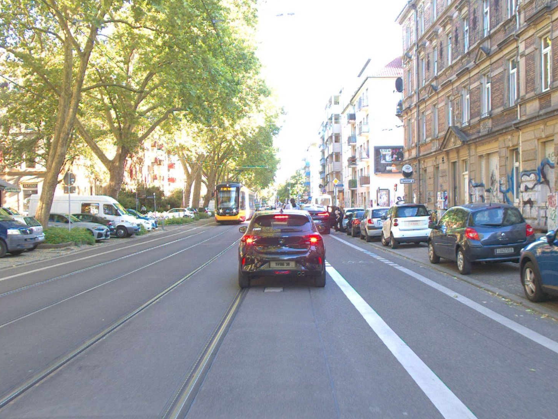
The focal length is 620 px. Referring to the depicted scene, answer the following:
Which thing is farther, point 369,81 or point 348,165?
point 348,165

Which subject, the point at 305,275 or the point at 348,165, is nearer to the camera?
the point at 305,275

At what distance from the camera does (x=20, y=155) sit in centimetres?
5483

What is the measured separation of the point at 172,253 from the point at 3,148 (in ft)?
137

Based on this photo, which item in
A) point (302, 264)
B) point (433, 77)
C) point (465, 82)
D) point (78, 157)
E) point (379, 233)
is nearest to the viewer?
point (302, 264)

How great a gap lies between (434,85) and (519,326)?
33200 millimetres

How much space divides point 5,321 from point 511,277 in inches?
374

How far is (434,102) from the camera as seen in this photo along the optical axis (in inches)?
1563

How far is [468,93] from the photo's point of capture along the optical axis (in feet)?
110

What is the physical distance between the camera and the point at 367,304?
32.1ft

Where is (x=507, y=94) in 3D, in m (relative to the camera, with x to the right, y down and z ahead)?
(10.27, -4.92, 27.45)

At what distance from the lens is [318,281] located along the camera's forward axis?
11837mm

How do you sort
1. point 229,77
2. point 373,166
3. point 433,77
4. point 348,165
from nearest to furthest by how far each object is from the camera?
1. point 229,77
2. point 433,77
3. point 373,166
4. point 348,165

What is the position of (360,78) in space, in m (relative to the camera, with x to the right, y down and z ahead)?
(10.33, -15.82, 78.07)

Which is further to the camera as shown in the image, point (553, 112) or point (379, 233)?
point (379, 233)

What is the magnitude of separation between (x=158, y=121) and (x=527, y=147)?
3304 centimetres

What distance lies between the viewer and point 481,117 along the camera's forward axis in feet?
101

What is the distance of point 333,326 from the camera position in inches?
316

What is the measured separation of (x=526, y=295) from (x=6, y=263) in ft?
55.4

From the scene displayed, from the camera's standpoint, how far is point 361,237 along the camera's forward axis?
98.7ft

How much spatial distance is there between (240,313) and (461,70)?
28758 mm

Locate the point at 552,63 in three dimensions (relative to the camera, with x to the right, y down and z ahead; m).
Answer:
(10.14, -5.14, 22.59)

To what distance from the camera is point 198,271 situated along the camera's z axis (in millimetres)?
15123
